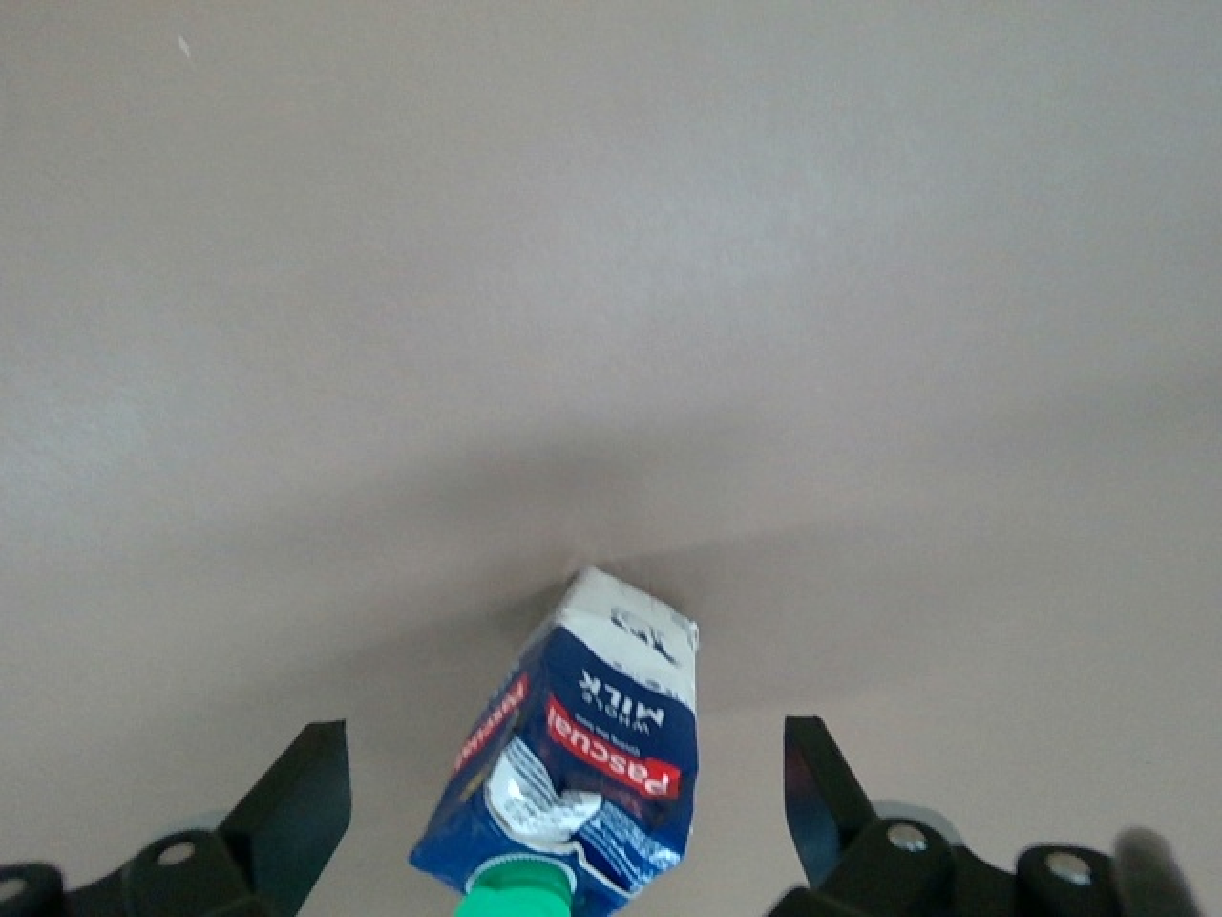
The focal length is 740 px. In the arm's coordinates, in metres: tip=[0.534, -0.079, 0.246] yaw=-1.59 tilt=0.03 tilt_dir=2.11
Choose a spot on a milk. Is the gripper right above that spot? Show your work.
Milk: at (583, 757)
Where the gripper would land: (602, 512)
Gap right in the image ≈ -0.002 m
Gap up in the image ≈ -0.048 m
Image right, in the arm's axes = (cos(yaw), sin(yaw)) = (cos(-1.59), sin(-1.59)) = (-0.019, -1.000)
Image up, in the arm's axes = (-sin(yaw), cos(yaw)) = (1.000, -0.019)
Move = gap right × image right + gap up × image up = -0.002 × (-0.019, -1.000) + (-0.048) × (1.000, -0.019) = (-0.048, 0.003) m
Goal = tip + move = (0.534, -0.079) + (-0.048, 0.003) = (0.486, -0.076) m
Length of the move = √((-0.048)² + 0.003²) = 0.048 m
Lined up (within 0.02 m)? 0.048 ≥ 0.02, so no
